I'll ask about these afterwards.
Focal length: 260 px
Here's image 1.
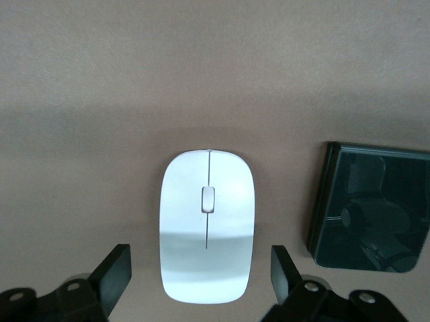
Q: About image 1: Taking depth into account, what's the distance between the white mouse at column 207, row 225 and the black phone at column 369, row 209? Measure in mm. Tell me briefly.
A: Looks like 100mm.
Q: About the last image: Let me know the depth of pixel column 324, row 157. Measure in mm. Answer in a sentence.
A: I'd estimate 164mm.
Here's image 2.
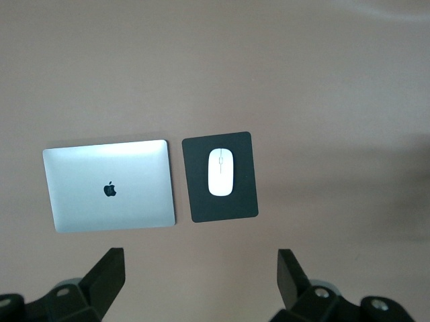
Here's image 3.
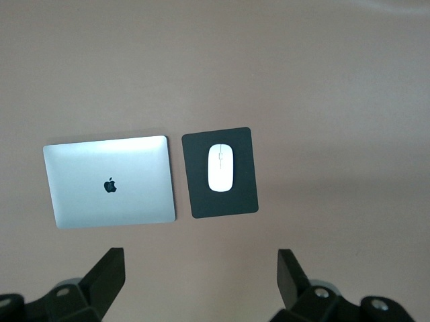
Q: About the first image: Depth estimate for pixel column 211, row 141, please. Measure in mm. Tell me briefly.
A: Somewhere near 162mm.
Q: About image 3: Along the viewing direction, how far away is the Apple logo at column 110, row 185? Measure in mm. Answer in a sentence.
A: The Apple logo at column 110, row 185 sits about 634mm away.
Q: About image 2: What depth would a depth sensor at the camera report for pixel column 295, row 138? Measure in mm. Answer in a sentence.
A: It's about 615mm away.
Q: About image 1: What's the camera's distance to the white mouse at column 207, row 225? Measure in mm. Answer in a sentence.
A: Its depth is about 151mm.
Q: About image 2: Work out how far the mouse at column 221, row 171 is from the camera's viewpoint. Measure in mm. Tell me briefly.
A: 611mm from the camera.
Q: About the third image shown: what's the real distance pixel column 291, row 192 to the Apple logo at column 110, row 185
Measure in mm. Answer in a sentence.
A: That's roughly 442mm.
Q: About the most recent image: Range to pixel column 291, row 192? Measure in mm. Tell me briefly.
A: Around 632mm.
